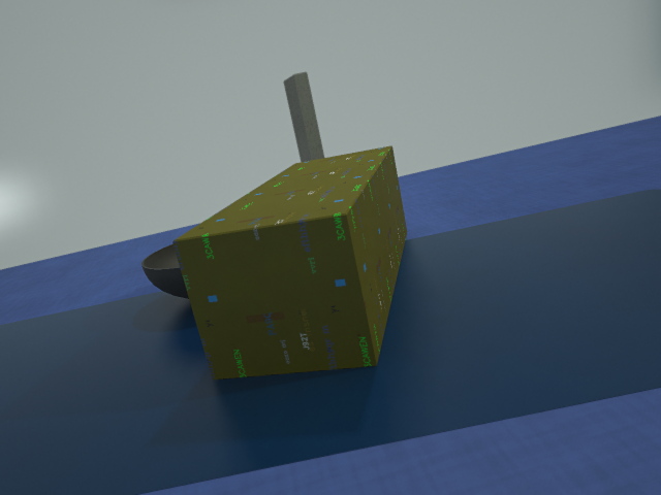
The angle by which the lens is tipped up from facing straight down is 75 degrees.
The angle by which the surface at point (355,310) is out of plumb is 0 degrees.
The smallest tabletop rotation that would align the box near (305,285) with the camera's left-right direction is 79 degrees.
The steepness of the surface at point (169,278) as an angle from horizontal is 78 degrees.
